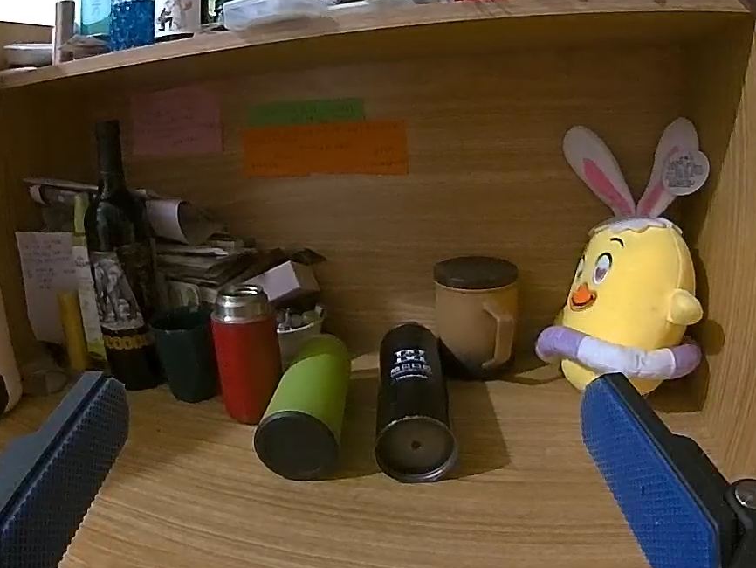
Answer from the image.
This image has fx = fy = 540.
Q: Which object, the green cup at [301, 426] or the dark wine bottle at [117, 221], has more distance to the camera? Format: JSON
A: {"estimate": "dark wine bottle"}
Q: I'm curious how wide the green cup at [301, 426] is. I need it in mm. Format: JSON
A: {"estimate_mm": 60}
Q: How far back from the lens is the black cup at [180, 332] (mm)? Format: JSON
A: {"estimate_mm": 500}
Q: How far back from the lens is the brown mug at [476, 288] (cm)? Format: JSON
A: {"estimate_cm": 52.3}
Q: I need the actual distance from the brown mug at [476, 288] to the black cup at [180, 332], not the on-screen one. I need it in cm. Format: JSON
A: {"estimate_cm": 29.4}
